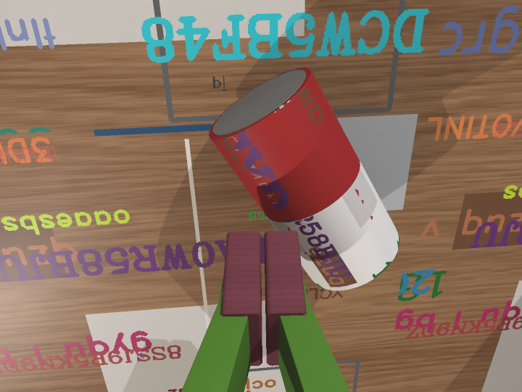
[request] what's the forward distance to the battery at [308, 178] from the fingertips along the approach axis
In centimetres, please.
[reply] Around 0.8 cm to go.
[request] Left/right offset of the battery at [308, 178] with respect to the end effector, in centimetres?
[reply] Estimate: 1.2 cm right.
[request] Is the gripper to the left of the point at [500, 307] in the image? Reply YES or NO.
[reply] YES
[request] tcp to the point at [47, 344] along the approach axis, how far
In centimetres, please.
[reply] 1.3 cm from the fingertips.
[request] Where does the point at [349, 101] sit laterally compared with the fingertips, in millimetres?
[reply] Close to 28 mm right.
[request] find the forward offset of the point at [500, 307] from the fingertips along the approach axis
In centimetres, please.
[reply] 2.9 cm forward.
